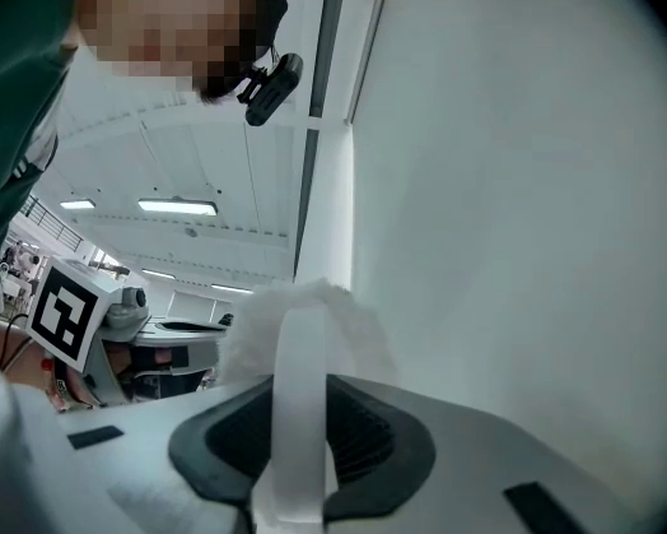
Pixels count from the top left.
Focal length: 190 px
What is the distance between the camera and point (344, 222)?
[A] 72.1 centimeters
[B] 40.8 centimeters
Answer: [A] 72.1 centimeters
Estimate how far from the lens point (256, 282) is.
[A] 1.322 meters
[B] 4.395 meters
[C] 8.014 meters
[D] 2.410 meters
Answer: [B] 4.395 meters
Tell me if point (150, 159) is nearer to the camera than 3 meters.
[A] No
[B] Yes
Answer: [B] Yes
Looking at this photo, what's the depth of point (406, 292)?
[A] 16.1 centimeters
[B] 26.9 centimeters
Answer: [B] 26.9 centimeters
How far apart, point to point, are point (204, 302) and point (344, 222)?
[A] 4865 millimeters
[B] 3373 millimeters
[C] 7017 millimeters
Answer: [C] 7017 millimeters
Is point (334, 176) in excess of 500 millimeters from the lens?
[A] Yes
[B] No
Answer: [A] Yes
